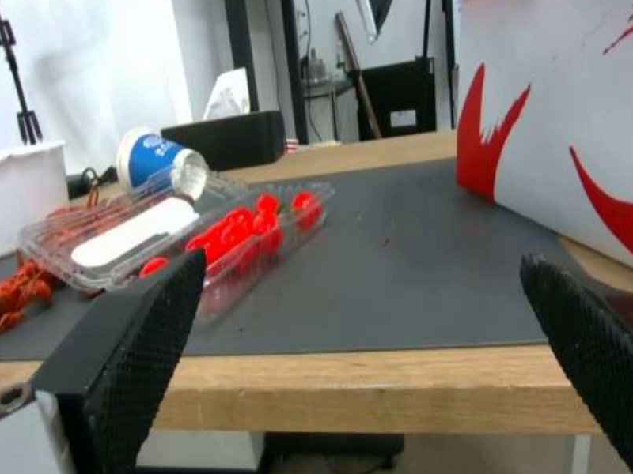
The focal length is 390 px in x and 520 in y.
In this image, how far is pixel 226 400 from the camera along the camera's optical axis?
20.6cm

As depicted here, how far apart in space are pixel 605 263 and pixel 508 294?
0.072m

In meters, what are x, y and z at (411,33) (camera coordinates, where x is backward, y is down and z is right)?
(-2.532, -1.012, 0.628)

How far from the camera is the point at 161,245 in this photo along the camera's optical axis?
32.7 cm

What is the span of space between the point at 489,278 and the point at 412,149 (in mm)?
426

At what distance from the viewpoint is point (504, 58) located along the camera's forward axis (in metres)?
0.308

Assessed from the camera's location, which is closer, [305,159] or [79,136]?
[305,159]

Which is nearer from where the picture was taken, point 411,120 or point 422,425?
point 422,425

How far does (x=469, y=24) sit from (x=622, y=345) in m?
0.335

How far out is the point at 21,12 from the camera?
2.963 ft

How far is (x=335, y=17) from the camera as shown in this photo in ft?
8.422

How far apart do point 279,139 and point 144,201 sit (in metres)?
0.418

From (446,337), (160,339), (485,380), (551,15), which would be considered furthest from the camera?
(551,15)

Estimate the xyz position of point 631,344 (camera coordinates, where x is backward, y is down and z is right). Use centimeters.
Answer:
(-7.5, 1.6, 6.4)

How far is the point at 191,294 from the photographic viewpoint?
0.114 metres

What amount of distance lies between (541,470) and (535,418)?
107.8 cm

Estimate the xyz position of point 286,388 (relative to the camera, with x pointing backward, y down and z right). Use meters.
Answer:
(-0.196, 0.058, -0.015)

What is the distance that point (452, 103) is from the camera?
251.7 cm

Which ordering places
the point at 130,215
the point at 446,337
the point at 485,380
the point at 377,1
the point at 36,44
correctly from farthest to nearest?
the point at 377,1 > the point at 36,44 > the point at 130,215 > the point at 446,337 > the point at 485,380

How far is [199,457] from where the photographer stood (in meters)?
1.185

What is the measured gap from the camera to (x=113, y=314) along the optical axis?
8.8cm

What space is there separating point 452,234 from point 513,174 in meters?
0.064

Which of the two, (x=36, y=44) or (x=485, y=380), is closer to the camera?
(x=485, y=380)
